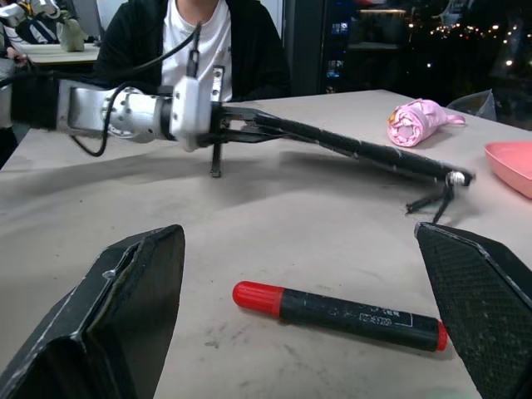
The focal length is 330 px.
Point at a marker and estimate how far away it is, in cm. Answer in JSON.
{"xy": [341, 310], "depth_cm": 19.3}
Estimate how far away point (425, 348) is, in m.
0.179
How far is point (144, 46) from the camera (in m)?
0.851
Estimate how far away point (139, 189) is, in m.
0.363
